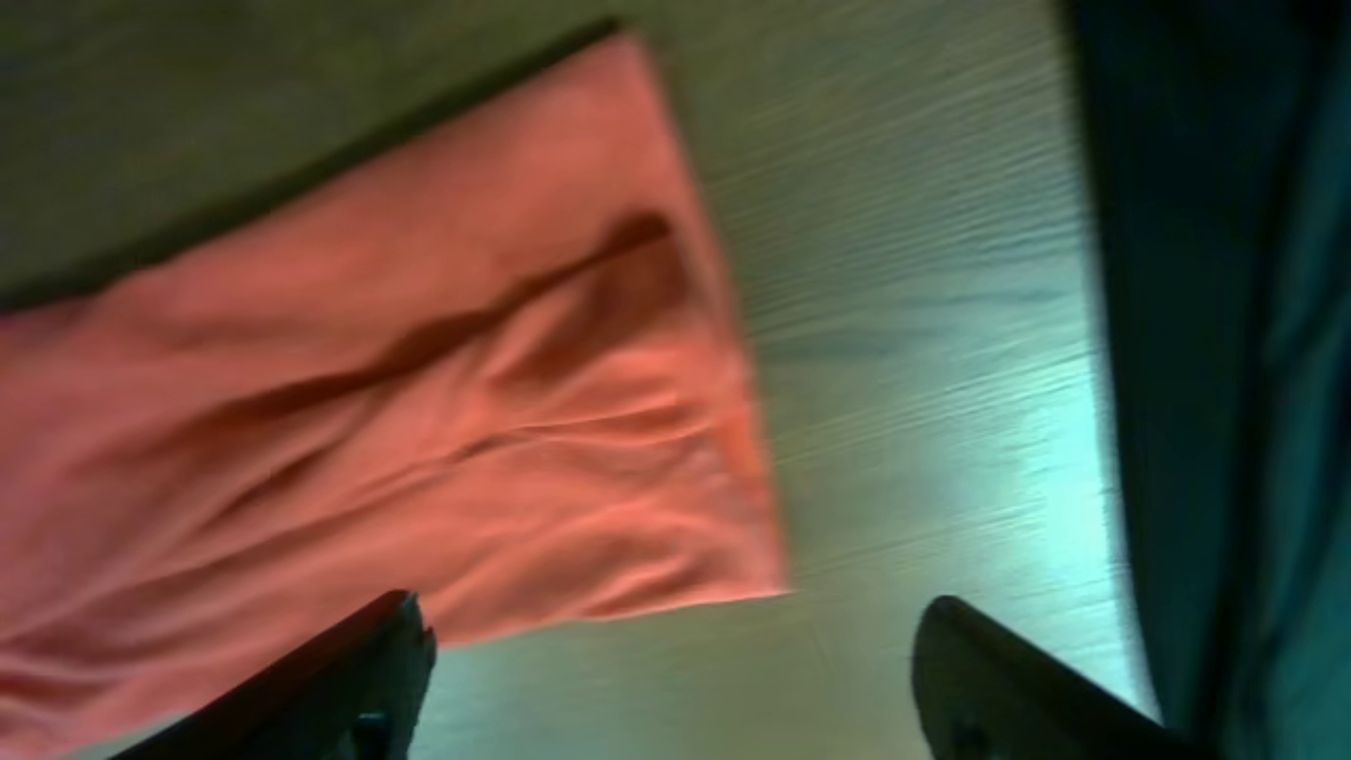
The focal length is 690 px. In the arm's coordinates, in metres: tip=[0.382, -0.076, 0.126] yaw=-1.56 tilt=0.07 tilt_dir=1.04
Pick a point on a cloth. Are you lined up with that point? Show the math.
Cloth: at (1216, 77)
Where the gripper would land: (699, 328)
Offset right in the picture: about 0.134 m
Offset up in the picture: about 0.075 m
Picture right, in the arm's axes = (cos(yaw), sin(yaw)) = (cos(-1.56), sin(-1.56)) = (0.011, -1.000)
Picture up, in the arm's axes = (-sin(yaw), cos(yaw)) = (1.000, 0.011)
Move = offset right * picture right + offset up * picture up = 0.134 * (0.011, -1.000) + 0.075 * (1.000, 0.011) = (0.076, -0.133) m
New position = tip + move = (0.382, -0.076) + (0.076, -0.133) = (0.458, -0.209) m
Length of the move = sqrt(0.076^2 + (-0.133)^2) = 0.153 m
Lined up (within 0.02 m)? 0.153 >= 0.02, so no
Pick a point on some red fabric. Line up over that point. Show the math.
Red fabric: at (410, 397)
Where the gripper would land: (699, 328)
Offset right in the picture: about -0.096 m
Offset up in the picture: about -0.025 m
Picture right, in the arm's axes = (cos(yaw), sin(yaw)) = (cos(-1.56), sin(-1.56)) = (0.011, -1.000)
Picture up, in the arm's axes = (-sin(yaw), cos(yaw)) = (1.000, 0.011)
Move = offset right * picture right + offset up * picture up = -0.096 * (0.011, -1.000) + (-0.025) * (1.000, 0.011) = (-0.026, 0.096) m
New position = tip + move = (0.382, -0.076) + (-0.026, 0.096) = (0.356, 0.020) m
Length of the move = sqrt((-0.026)^2 + 0.096^2) = 0.099 m
Lined up already (within 0.02 m)? 0.099 >= 0.02, so no
